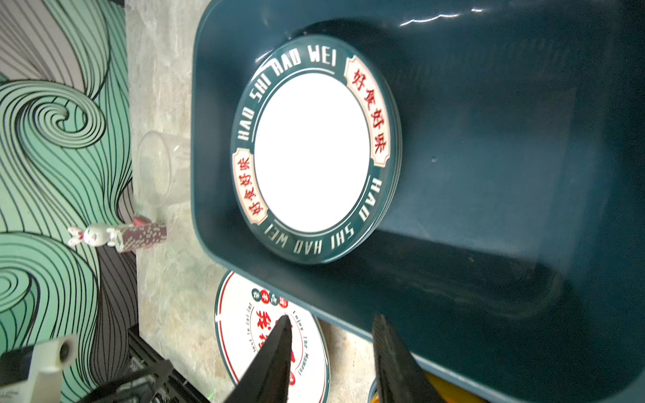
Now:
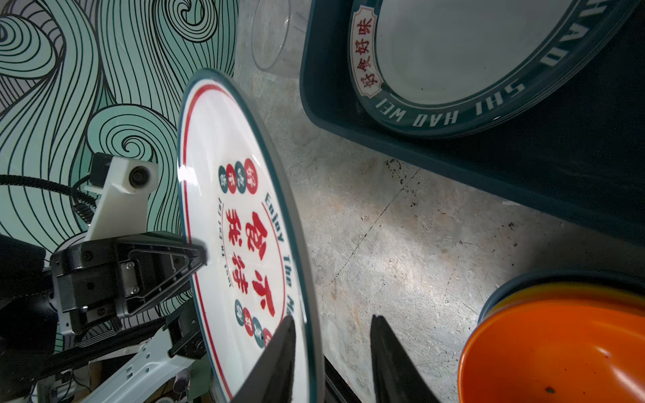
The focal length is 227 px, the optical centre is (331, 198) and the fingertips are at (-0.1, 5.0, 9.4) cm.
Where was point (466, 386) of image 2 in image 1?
out of view
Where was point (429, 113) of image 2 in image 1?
[304, 240]
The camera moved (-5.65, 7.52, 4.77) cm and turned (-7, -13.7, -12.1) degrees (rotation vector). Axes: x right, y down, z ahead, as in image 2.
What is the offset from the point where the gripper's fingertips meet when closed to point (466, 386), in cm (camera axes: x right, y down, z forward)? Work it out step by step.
Same point in image 1: out of view, so can't triangulate
Depth ≈ 12.6 cm
Right of the camera ≈ 7.5 cm
Down from the camera ≈ 9.8 cm
Offset = (right, down, depth) − fingertips = (7.5, 9.8, 12.6) − (-0.1, 5.0, 9.4) = (7.6, 4.8, 3.2) cm
Between the fingers? no
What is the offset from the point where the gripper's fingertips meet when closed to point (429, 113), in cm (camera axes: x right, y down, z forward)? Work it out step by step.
Same point in image 1: (304, 240)
Lens distortion: small, but non-square pixels can throw off triangulation
Depth ≈ 18.4 cm
Right of the camera ≈ 7.9 cm
Down from the camera ≈ -6.4 cm
Offset = (right, down, depth) − fingertips = (7.9, -6.4, 18.4) − (-0.1, 5.0, 9.4) = (8.0, -11.4, 9.0) cm
Between the fingers? no
